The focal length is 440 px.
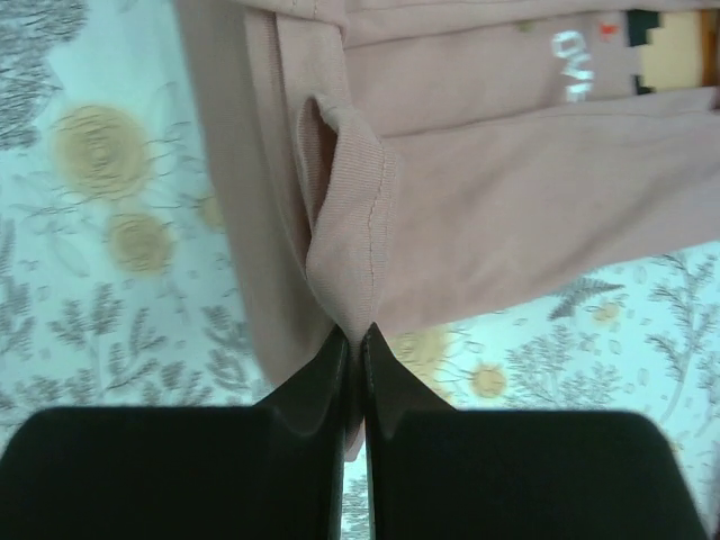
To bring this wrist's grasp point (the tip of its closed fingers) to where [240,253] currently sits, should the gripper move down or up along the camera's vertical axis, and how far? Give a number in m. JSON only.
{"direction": "up", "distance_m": 0.029}

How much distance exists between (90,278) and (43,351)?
42 mm

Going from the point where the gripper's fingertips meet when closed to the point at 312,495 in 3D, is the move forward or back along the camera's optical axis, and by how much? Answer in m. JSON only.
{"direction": "back", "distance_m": 0.093}

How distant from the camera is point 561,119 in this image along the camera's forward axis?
21.8cm

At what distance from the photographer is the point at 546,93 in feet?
0.71

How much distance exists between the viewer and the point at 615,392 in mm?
270

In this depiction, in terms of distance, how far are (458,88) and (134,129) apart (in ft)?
0.48

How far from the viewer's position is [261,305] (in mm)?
202

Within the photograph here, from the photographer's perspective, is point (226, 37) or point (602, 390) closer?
point (226, 37)

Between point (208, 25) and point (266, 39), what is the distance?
0.079 feet

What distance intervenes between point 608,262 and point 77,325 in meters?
0.27

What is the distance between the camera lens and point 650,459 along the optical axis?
0.03m

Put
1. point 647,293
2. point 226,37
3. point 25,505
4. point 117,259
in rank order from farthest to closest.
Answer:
point 647,293 > point 117,259 > point 226,37 > point 25,505

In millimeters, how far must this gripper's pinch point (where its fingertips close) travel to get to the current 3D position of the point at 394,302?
68

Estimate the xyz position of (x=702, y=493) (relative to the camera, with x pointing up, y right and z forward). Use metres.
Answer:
(-0.151, 0.236, 0.302)

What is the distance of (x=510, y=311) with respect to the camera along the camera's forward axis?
0.24 meters

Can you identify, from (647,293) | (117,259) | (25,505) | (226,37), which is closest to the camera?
(25,505)

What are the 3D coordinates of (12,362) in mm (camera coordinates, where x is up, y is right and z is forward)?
(-41, -161, 203)

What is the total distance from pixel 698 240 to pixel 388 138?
18.7 centimetres

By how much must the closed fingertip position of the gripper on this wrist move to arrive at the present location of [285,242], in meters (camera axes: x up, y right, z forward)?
(0.033, -0.031, 0.043)

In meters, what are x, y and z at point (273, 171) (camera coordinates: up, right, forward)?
(0.042, -0.035, 0.180)

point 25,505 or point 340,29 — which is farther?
point 340,29

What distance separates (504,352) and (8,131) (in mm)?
261

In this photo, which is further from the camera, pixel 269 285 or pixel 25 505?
pixel 269 285

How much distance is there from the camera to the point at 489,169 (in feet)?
0.70

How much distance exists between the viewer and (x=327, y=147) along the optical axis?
14.0 cm

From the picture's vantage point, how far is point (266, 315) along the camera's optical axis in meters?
0.20
